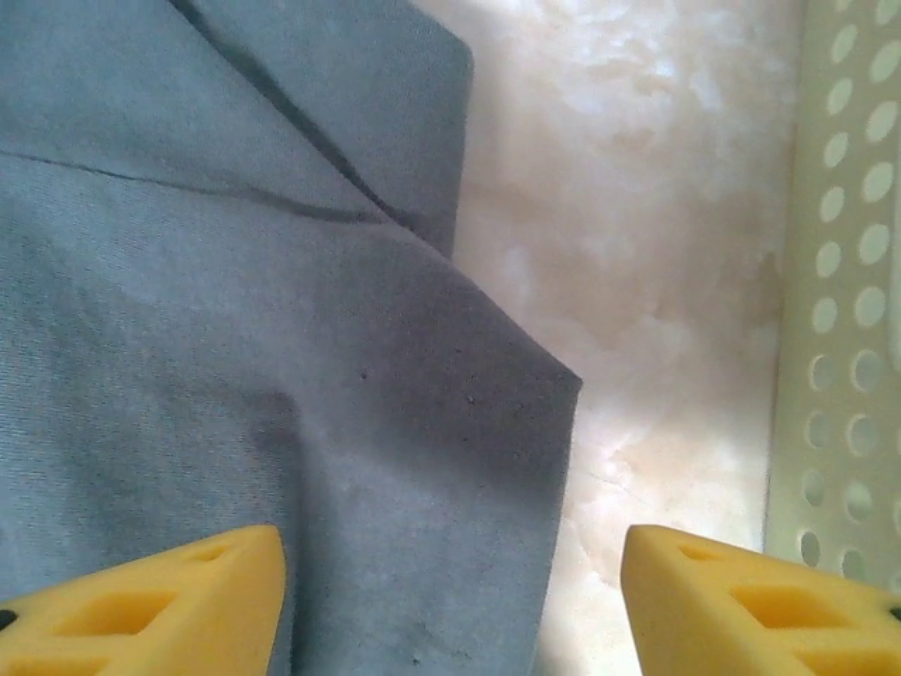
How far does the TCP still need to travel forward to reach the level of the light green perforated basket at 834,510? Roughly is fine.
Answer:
About 0.03 m
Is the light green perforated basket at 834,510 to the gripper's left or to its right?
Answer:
Right
